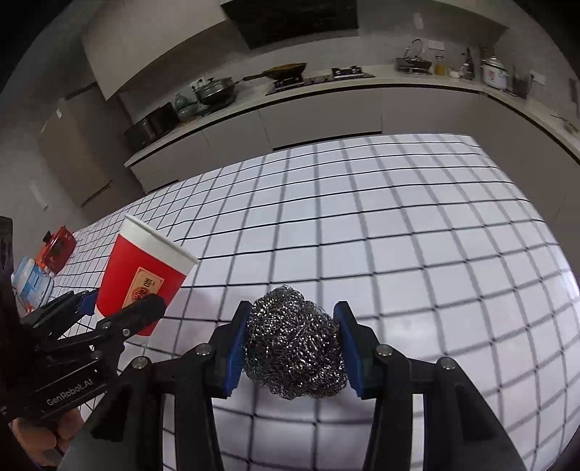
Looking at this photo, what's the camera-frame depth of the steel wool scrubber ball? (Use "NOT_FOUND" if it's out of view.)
Along the camera's viewing axis, the steel wool scrubber ball is 9 centimetres out.
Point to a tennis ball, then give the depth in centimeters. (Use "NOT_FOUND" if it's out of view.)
NOT_FOUND
